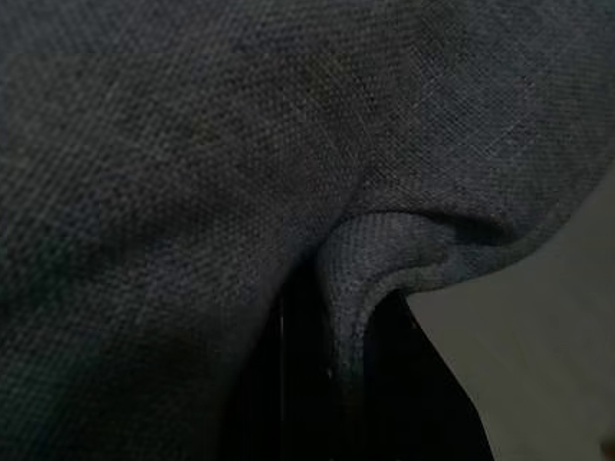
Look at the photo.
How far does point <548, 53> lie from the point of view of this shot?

Roughly 9 centimetres from the viewpoint.

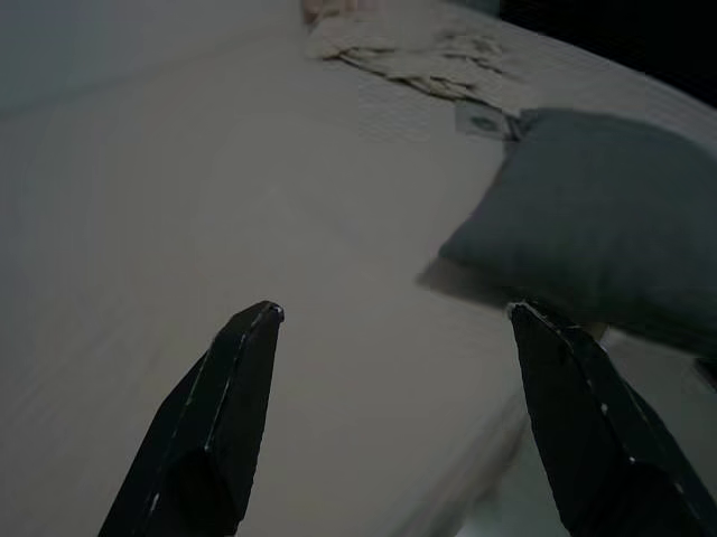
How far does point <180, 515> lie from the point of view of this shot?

Roughly 7 centimetres from the viewpoint.

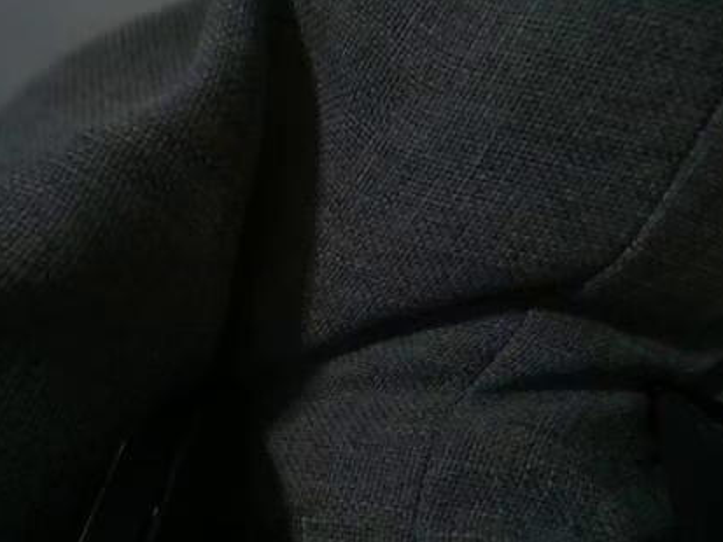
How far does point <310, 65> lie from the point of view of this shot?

Roughly 10 centimetres from the viewpoint.

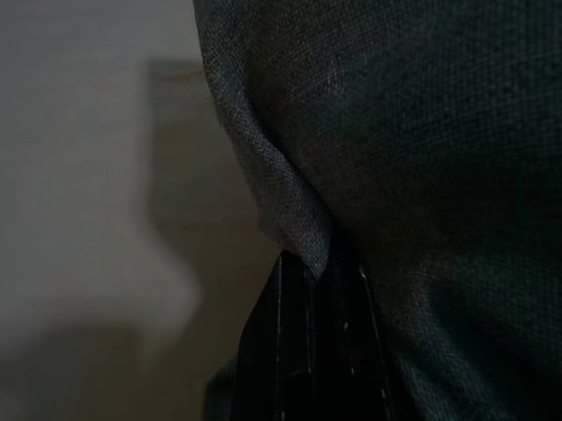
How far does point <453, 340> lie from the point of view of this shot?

Roughly 7 centimetres from the viewpoint.

